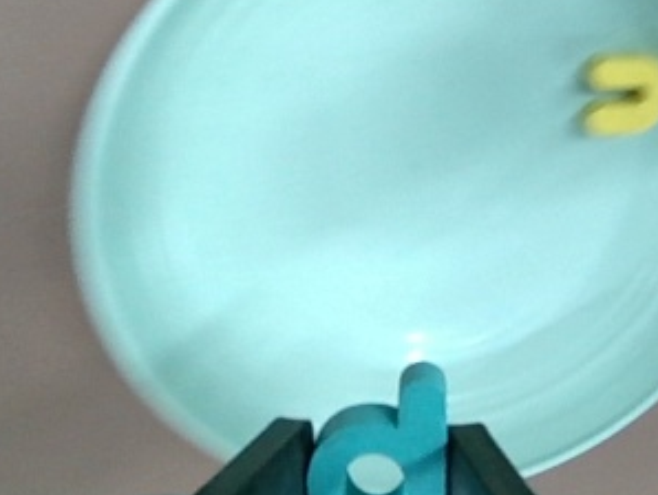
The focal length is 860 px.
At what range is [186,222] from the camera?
25.1 centimetres

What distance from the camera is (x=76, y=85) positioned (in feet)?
0.780

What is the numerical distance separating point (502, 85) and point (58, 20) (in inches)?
4.82

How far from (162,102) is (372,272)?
0.084 metres

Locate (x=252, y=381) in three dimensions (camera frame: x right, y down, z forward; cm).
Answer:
(-2.3, 4.1, 27.6)

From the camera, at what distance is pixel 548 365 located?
0.287 meters

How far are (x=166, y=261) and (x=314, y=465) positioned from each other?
11.1cm

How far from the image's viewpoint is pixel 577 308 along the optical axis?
0.919ft

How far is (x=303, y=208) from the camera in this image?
25.7 centimetres

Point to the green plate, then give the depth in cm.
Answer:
[389, 149], 25.0 cm

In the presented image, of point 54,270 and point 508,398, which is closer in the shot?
point 54,270

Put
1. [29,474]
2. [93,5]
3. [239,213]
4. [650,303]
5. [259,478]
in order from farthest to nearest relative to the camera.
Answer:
[29,474] > [650,303] > [239,213] > [93,5] > [259,478]

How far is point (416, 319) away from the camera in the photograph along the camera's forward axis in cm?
27.9

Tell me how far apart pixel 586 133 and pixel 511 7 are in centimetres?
4.7

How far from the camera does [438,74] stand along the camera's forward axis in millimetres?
239

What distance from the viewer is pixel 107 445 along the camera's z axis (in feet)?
0.980

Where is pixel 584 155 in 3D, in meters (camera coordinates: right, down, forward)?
(0.079, -0.028, 0.255)
